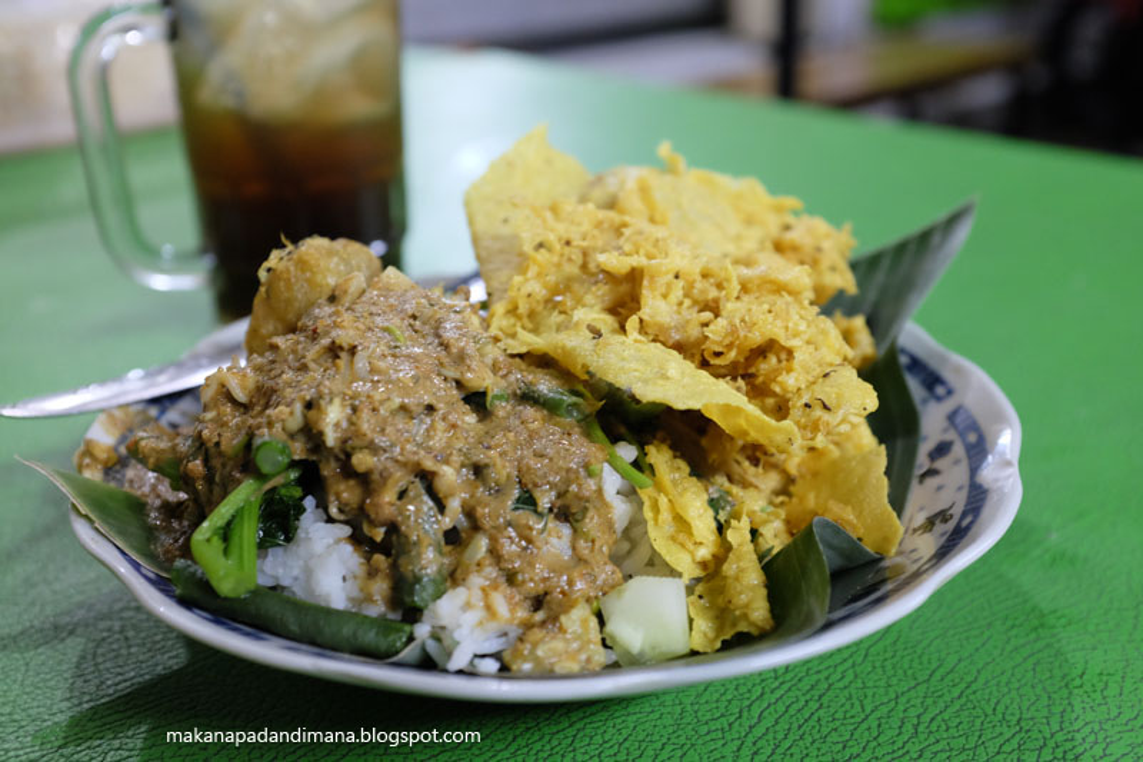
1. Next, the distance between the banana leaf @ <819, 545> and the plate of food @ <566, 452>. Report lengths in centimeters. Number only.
6.0
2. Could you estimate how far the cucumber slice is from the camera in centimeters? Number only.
33.2
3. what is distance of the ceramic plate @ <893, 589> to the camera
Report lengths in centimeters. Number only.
32.9
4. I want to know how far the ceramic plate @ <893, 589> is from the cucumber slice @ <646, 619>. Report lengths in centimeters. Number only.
5.3
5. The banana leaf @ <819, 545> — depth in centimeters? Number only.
34.1
